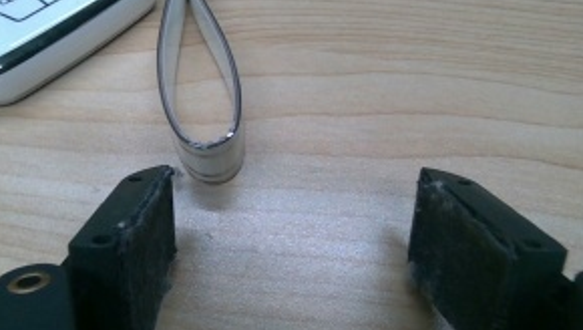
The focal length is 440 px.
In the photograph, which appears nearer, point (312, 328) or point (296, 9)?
point (312, 328)

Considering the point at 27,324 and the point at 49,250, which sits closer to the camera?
the point at 27,324

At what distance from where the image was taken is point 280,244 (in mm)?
109

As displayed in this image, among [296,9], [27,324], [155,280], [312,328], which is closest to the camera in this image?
[27,324]

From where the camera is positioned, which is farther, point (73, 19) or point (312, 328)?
point (73, 19)

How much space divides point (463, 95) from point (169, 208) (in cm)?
9.7

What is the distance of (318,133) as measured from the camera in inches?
5.01

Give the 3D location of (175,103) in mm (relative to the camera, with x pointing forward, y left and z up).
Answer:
(129, 35, 18)

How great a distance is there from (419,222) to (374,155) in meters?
0.036

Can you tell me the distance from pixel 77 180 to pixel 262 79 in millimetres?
62

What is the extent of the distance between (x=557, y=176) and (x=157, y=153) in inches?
4.35

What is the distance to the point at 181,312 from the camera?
0.098 metres

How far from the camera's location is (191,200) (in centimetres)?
11.3

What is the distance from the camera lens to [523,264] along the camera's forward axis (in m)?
0.065

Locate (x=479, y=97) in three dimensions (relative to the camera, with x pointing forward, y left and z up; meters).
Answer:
(0.139, -0.057, 0.020)

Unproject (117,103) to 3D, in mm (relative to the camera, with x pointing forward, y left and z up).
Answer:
(128, 52, 18)

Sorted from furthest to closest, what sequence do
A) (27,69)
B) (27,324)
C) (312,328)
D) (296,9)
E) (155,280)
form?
(296,9) > (27,69) > (312,328) > (155,280) > (27,324)

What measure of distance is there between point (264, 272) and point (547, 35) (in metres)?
0.126

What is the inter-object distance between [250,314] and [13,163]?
7.7 cm

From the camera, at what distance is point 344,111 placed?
0.132m

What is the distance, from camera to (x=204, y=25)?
0.457 ft

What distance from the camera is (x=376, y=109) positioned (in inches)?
5.26

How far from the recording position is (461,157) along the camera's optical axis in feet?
0.415
